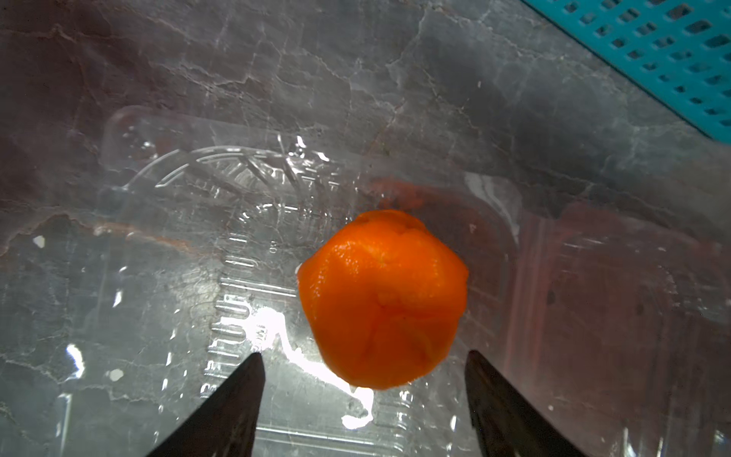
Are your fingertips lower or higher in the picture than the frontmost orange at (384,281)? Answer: Lower
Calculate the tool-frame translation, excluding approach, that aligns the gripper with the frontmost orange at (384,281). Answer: Right 8 mm / up 24 mm
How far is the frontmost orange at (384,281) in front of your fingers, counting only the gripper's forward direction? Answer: 18 mm
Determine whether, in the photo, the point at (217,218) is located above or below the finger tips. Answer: Above
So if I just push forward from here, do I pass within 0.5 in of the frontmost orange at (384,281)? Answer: No
